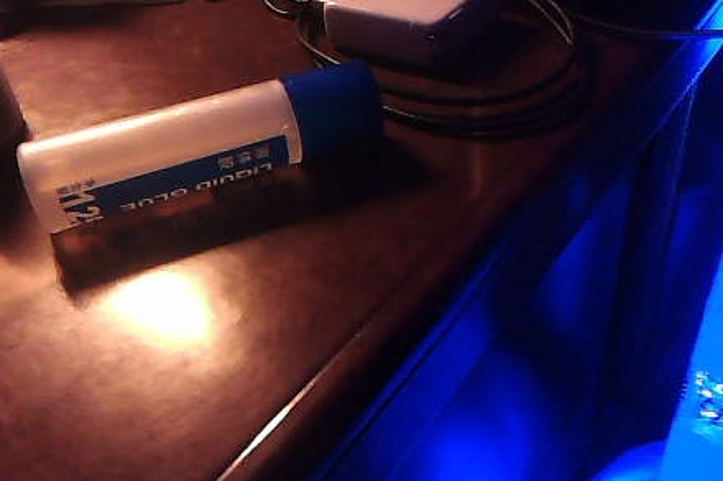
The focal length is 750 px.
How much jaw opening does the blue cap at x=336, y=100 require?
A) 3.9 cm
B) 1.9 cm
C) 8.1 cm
A) 3.9 cm
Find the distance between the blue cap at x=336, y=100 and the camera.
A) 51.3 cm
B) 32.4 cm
B) 32.4 cm
